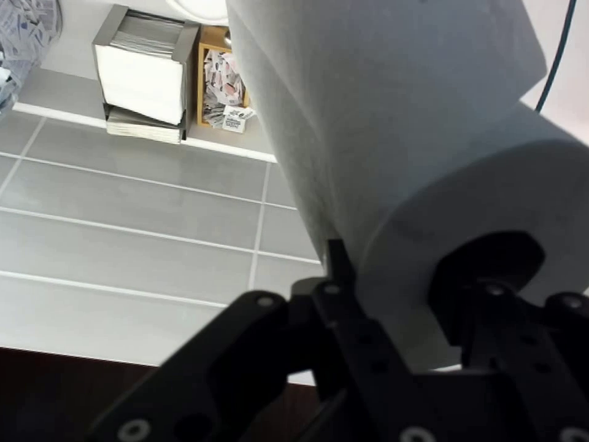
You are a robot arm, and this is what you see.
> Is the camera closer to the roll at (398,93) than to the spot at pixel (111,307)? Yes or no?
yes
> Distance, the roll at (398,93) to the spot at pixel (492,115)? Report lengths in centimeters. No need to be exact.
3 centimeters
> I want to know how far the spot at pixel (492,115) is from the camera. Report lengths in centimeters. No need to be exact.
13 centimeters
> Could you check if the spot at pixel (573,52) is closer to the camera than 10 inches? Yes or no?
no
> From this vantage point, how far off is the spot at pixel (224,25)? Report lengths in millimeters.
738 millimeters
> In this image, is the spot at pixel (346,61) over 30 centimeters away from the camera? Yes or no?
no
